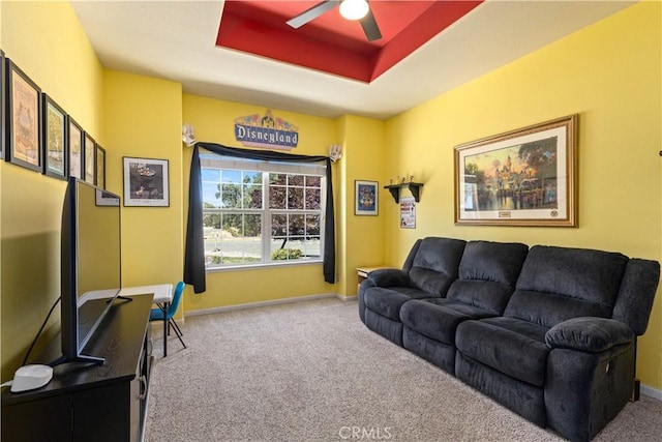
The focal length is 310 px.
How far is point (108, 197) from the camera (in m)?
1.926
